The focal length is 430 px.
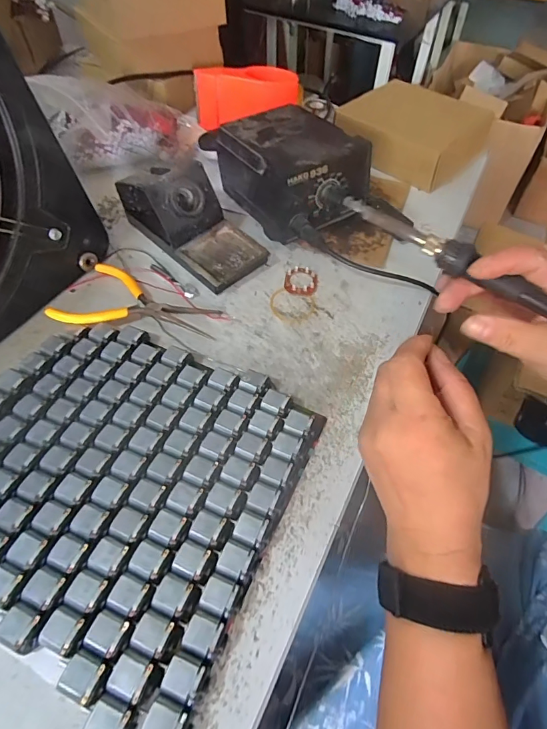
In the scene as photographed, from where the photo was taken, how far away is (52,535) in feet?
0.940

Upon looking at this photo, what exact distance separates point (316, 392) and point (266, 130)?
0.945 feet

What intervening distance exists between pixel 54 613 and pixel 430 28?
1.774 metres

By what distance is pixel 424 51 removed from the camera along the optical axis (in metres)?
1.385

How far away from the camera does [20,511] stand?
294mm

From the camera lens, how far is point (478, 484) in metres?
0.233

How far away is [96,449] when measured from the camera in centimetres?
31.8

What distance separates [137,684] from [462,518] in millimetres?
191

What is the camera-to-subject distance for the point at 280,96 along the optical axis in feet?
1.814

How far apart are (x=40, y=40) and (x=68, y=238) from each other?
0.501m

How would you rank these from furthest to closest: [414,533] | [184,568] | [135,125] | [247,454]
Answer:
[135,125] > [247,454] > [184,568] > [414,533]

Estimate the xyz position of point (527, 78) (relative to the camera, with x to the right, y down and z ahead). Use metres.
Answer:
(0.933, -1.053, 1.411)

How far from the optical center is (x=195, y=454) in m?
0.314

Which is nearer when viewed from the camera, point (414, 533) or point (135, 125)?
point (414, 533)

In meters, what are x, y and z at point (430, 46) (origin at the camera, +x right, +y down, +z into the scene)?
(0.560, -1.132, 1.377)

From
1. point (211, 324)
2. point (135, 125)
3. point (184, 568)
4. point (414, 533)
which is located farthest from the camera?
point (135, 125)

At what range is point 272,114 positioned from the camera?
1.497ft

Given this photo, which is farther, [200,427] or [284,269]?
[284,269]

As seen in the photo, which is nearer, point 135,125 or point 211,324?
point 211,324

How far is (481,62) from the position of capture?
1.581m

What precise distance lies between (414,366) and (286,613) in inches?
6.60

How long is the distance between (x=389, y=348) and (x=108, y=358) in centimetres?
23.9

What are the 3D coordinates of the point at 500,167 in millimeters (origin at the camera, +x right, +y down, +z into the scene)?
(796, -696, 1383)
